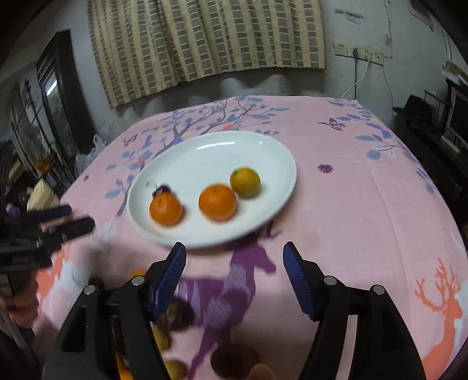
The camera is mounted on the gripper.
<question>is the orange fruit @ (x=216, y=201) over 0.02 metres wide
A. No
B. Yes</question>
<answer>B. Yes</answer>
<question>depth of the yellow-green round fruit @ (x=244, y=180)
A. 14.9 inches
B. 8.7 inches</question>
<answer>B. 8.7 inches</answer>
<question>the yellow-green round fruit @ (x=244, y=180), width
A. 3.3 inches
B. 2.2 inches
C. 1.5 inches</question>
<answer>C. 1.5 inches</answer>
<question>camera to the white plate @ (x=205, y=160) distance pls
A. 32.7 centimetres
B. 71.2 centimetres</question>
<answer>A. 32.7 centimetres</answer>
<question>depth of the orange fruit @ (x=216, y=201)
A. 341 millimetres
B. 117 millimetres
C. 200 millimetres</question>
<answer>C. 200 millimetres</answer>
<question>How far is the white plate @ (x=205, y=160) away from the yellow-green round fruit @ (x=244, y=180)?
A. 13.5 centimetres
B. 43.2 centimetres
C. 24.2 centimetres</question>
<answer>A. 13.5 centimetres</answer>
